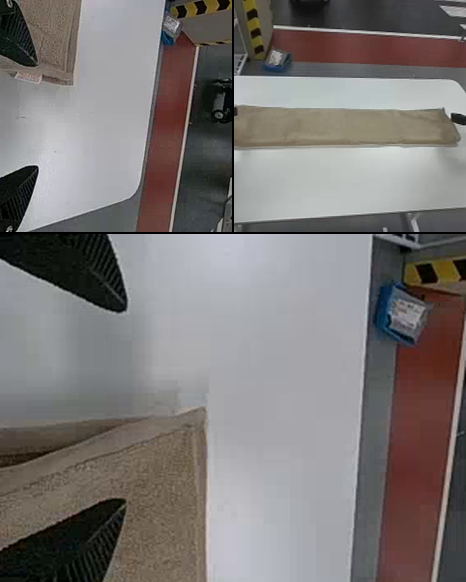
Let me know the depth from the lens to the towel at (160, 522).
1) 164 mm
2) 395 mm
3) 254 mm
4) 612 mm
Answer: 3)
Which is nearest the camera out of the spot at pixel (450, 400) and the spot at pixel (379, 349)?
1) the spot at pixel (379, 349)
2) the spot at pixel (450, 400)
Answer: 1)
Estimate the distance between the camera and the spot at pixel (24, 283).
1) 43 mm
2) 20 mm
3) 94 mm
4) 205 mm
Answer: 4)
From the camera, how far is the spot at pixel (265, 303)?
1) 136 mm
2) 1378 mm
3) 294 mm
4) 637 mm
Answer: 3)
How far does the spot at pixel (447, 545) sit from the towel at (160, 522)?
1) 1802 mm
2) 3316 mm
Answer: 2)
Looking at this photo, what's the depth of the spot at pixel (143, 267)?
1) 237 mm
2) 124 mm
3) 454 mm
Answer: 1)
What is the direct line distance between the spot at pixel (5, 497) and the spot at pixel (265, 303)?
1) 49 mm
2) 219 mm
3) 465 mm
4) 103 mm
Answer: 2)
